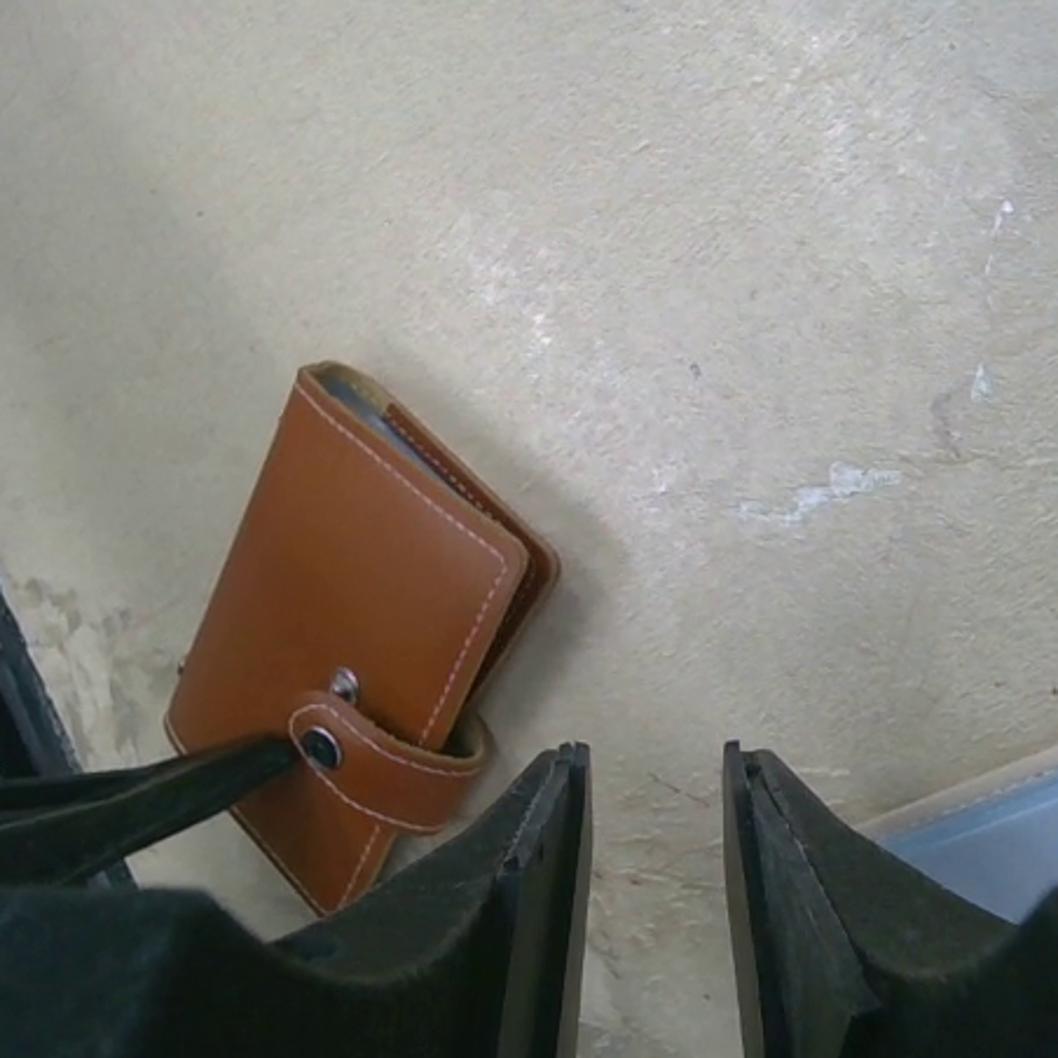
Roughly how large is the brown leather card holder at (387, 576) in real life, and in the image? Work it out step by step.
Physical size ≈ 10.3 cm
Opposite edges: (274, 859), (439, 443)
Size in pixels = sqrt((439 - 274)^2 + (859 - 443)^2) = 448 px
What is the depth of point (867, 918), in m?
0.077
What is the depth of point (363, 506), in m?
0.206
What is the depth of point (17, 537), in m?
0.307
